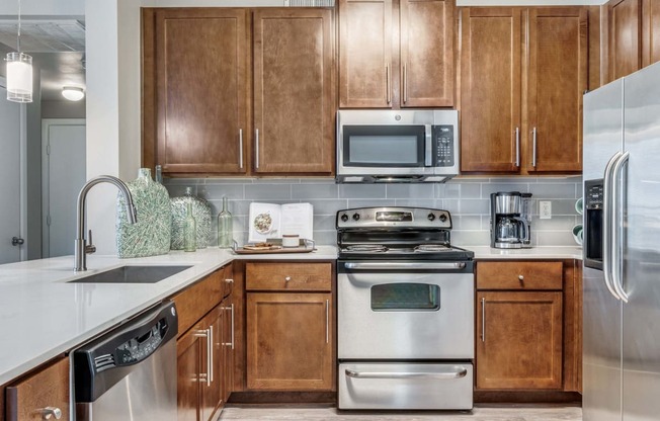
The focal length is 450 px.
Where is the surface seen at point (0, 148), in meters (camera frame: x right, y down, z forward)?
(-2.56, -0.48, 3.49)

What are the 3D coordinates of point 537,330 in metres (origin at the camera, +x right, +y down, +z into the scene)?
(1.09, 0.63, 2.36)

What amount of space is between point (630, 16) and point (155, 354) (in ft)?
9.01

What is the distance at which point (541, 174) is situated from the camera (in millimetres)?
2650

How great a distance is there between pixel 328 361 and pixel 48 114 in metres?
4.46

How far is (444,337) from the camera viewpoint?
2.33 metres

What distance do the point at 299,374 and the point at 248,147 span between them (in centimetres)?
130

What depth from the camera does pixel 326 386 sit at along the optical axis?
7.79ft

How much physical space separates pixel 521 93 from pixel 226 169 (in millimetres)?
1773

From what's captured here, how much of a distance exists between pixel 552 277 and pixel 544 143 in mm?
787

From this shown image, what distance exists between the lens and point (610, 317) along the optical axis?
1752 mm

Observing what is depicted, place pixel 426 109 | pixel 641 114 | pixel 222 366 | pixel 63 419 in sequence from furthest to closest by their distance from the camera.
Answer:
pixel 426 109 → pixel 222 366 → pixel 641 114 → pixel 63 419

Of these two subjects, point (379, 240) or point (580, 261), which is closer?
point (580, 261)

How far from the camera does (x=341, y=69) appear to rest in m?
2.58

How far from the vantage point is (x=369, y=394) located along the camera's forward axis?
2.32 meters

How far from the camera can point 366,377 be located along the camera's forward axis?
91.4 inches

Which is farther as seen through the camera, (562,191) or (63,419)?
(562,191)

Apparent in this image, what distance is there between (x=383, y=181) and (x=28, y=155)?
3054mm

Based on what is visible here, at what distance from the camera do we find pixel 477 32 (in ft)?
8.51

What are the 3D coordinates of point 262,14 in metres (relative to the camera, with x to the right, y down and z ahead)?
(-0.39, -1.13, 2.60)

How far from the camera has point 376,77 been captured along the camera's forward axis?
259 cm

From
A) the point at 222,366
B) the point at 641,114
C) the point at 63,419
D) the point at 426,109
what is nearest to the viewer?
the point at 63,419

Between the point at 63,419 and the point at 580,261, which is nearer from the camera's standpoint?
the point at 63,419
